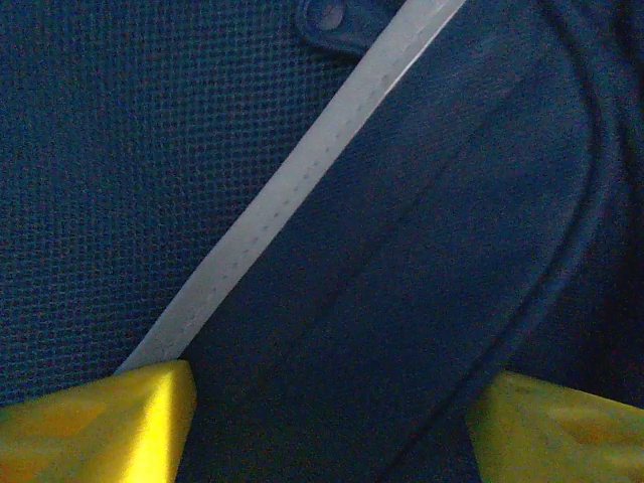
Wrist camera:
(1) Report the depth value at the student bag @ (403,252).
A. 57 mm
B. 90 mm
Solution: B.
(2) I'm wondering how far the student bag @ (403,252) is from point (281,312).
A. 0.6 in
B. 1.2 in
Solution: B.
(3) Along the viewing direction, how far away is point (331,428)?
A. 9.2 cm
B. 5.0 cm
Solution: A.
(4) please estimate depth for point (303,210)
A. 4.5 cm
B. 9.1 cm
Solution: B.
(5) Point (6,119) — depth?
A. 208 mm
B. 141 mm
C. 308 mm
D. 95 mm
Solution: D.
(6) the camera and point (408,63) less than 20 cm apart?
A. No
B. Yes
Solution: B.
